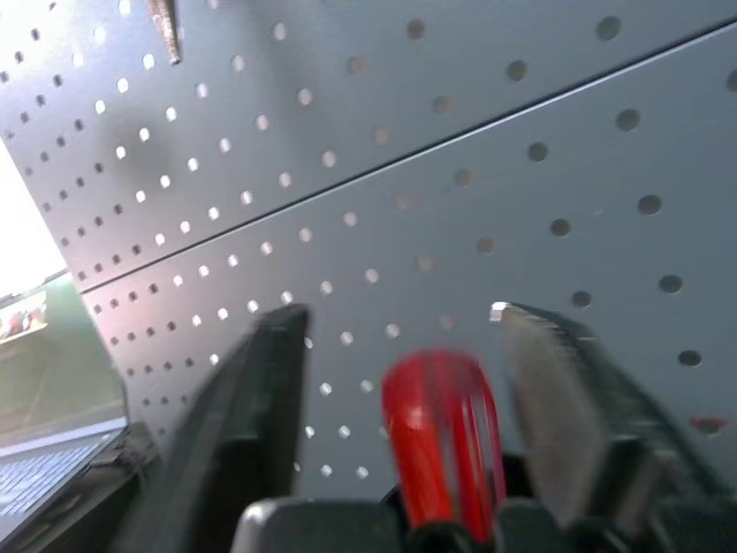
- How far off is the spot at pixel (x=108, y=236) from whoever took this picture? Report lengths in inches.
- 10.9 in
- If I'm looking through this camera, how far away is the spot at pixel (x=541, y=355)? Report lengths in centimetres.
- 8.2 cm
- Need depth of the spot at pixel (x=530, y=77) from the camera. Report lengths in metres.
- 0.147 m
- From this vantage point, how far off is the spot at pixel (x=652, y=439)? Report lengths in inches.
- 2.5 in
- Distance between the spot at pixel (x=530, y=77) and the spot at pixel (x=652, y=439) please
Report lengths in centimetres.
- 12.2 cm
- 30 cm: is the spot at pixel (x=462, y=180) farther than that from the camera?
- No
